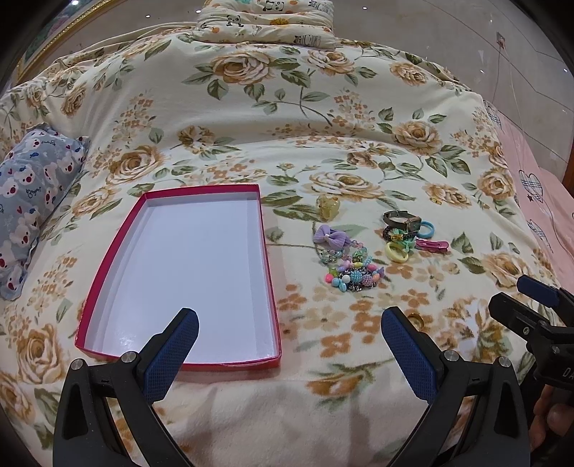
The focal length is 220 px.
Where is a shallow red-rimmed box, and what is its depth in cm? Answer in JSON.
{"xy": [190, 247], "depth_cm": 28.0}
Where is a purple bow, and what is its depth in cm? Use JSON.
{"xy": [337, 239], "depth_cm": 28.8}
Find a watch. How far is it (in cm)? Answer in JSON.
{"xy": [411, 224], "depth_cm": 31.0}
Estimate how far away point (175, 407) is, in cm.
13.0
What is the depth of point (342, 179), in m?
0.435
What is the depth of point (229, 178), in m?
0.442
